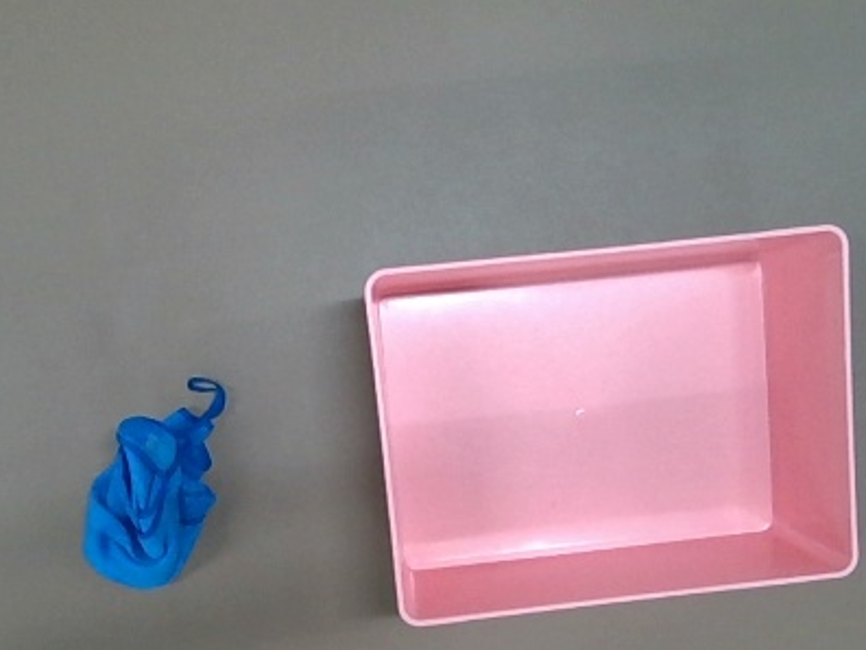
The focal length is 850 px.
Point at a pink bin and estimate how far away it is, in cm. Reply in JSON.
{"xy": [616, 424], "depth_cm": 66.3}
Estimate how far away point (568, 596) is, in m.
0.602
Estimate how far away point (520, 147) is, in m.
0.630
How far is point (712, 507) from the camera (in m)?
0.676
